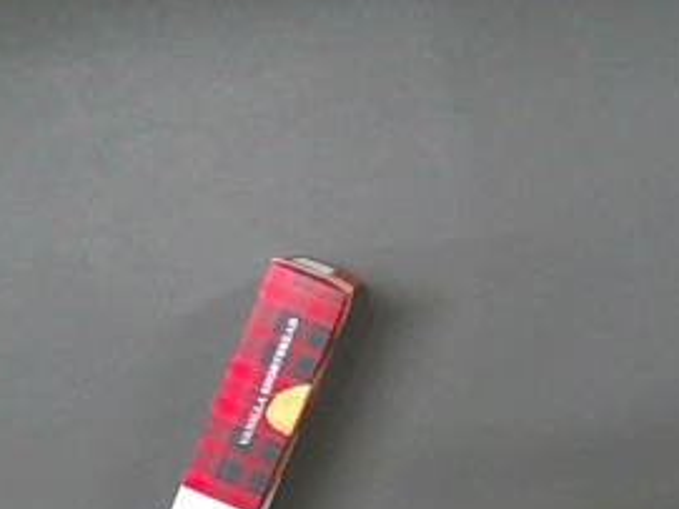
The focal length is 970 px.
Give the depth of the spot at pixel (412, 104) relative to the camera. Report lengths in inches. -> The camera is 21.5 inches from the spot at pixel (412, 104).
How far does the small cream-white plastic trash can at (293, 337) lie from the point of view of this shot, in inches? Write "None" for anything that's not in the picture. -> None
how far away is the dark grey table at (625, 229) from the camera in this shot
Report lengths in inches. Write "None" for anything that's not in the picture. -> The camera is 21.2 inches from the dark grey table at (625, 229).
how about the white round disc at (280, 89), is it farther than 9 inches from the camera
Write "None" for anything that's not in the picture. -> None
